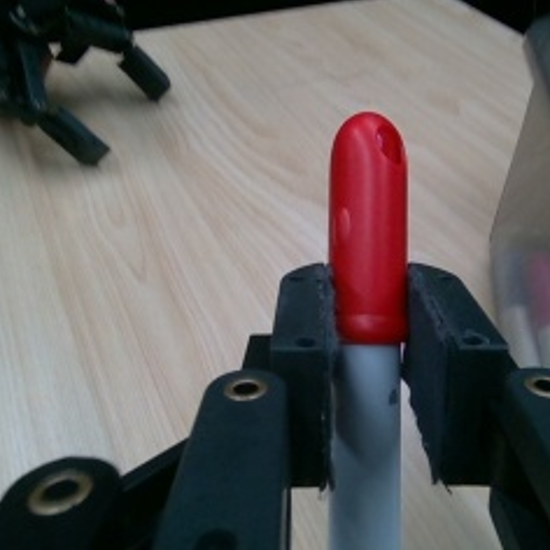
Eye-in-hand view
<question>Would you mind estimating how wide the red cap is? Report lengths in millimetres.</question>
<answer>16mm</answer>
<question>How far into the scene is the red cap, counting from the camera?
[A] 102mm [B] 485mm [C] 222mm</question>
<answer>A</answer>
